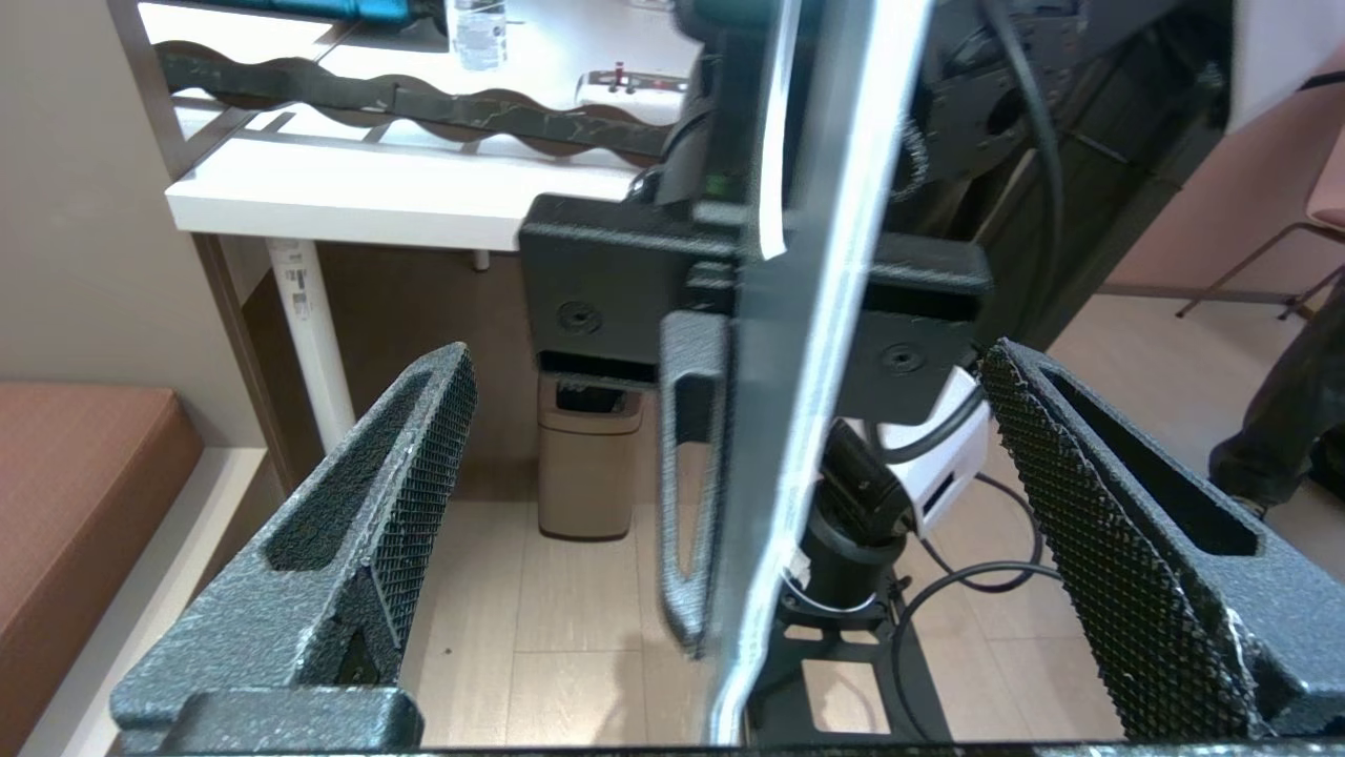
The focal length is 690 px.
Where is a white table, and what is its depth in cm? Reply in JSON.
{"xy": [399, 189], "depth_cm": 57.8}
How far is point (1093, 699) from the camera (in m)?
1.101
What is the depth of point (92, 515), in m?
0.536
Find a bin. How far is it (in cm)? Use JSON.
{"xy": [590, 451], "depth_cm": 103.5}
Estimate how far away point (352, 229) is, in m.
0.562
